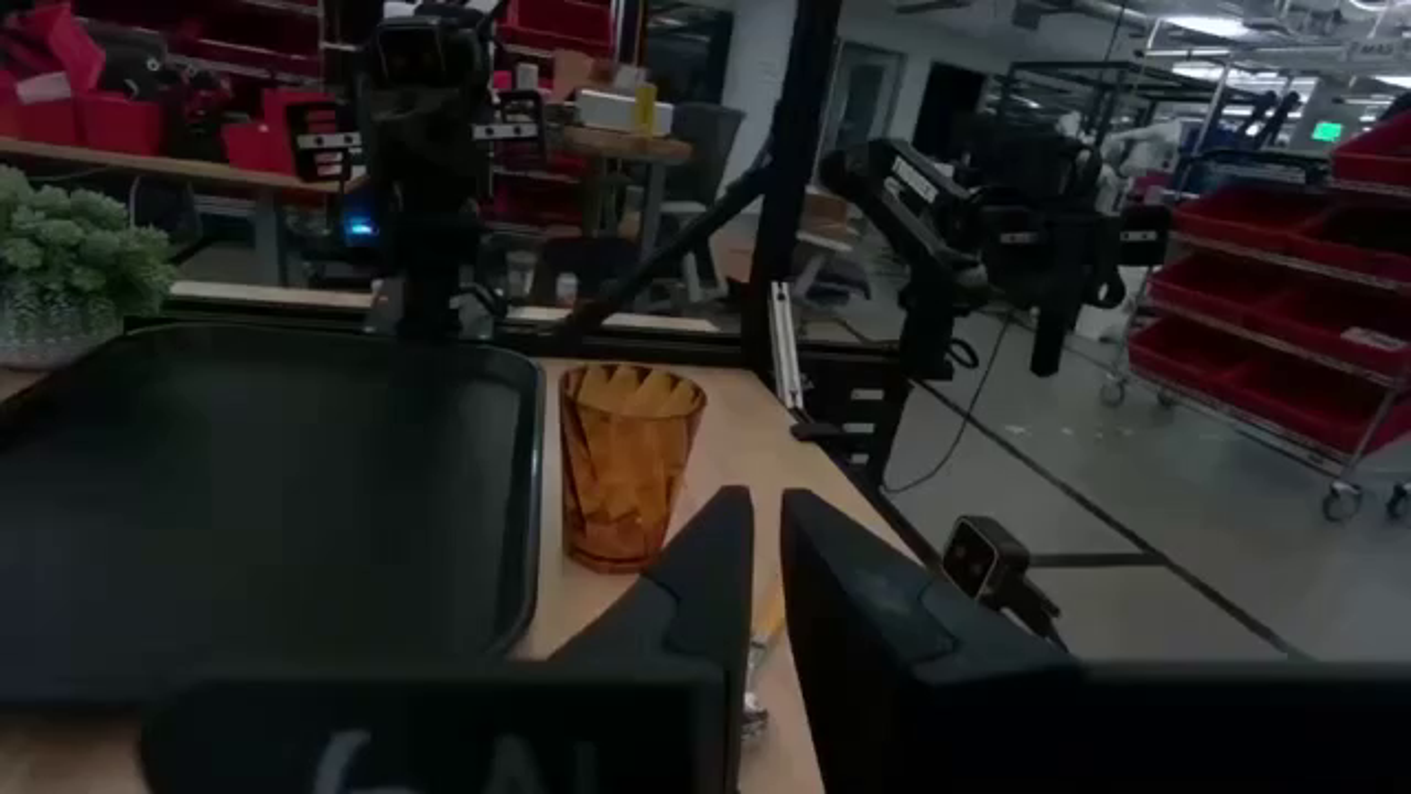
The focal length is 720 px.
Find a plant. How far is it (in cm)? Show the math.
Pixel: (84, 272)
Edges: (88, 190), (88, 331)
Span in pixels = 331 − 190 = 141 px
Real span ≈ 11.2 cm
Depth = focal length × real span ÷ span in pixels = 720 × 11.2 ÷ 141 = 57.2 cm
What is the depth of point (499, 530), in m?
0.459
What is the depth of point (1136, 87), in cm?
422.0
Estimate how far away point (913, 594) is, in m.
0.071
